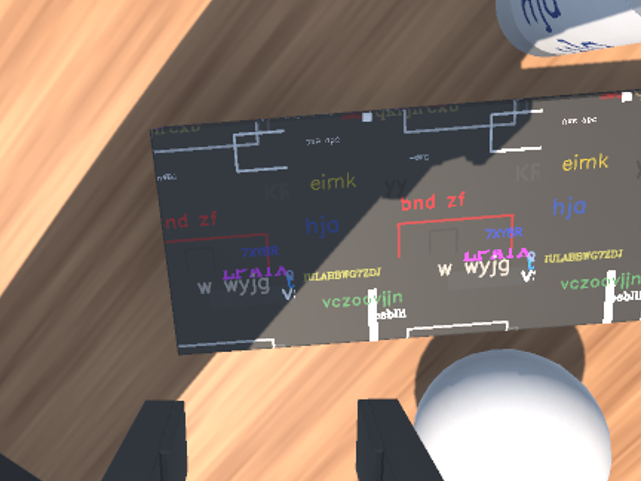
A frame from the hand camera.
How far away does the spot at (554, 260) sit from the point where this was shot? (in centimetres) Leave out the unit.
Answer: 23.8
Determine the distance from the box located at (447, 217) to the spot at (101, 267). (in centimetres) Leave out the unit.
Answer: 14.5
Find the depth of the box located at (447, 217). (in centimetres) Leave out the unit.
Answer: 23.1
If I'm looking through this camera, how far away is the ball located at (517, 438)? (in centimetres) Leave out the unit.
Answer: 21.7
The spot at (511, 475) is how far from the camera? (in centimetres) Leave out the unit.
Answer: 21.5
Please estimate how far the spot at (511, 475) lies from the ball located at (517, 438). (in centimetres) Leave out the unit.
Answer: 1.3
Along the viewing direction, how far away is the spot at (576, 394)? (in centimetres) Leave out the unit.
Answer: 23.1
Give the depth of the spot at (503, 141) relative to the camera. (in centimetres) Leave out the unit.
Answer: 22.7
